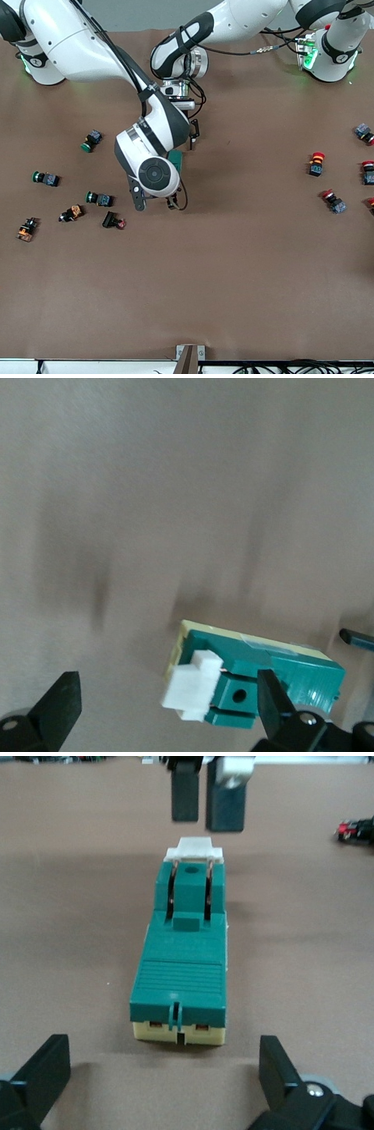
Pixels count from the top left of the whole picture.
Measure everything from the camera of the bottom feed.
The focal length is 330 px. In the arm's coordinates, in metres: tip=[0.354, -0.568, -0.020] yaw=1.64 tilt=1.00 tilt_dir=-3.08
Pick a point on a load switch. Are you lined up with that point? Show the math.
Load switch: at (181, 972)
Where the gripper would land if lowered straight down: (165, 1055)
Error right in the picture ≈ 0.009 m
Error up in the picture ≈ 0.019 m
Picture right, in the arm's axes = (cos(yaw), sin(yaw)) = (cos(1.64), sin(1.64)) = (-0.069, 0.998)
Picture up, in the arm's axes = (-sin(yaw), cos(yaw)) = (-0.998, -0.069)
Move = error right × picture right + error up × picture up = 0.009 × (-0.069, 0.998) + 0.019 × (-0.998, -0.069) = (-0.020, 0.008) m
Goal = tip + move = (0.354, -0.568) + (-0.020, 0.008) = (0.334, -0.560) m
Length of the move = √((-0.020)² + 0.008²) = 0.022 m
Lined up (within 0.02 m)? 0.022 ≥ 0.02, so no
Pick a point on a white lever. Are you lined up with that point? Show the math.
White lever: at (194, 851)
Where the gripper would land if lowered straight down: (165, 1055)
Error right in the picture ≈ 0.018 m
Error up in the picture ≈ 0.113 m
Picture right, in the arm's axes = (cos(yaw), sin(yaw)) = (cos(1.64), sin(1.64)) = (-0.069, 0.998)
Picture up, in the arm's axes = (-sin(yaw), cos(yaw)) = (-0.998, -0.069)
Move = error right × picture right + error up × picture up = 0.018 × (-0.069, 0.998) + 0.113 × (-0.998, -0.069) = (-0.114, 0.010) m
Goal = tip + move = (0.354, -0.568) + (-0.114, 0.010) = (0.240, -0.558) m
Length of the move = √((-0.114)² + 0.010²) = 0.114 m
Lined up (within 0.02 m)? 0.114 ≥ 0.02, so no
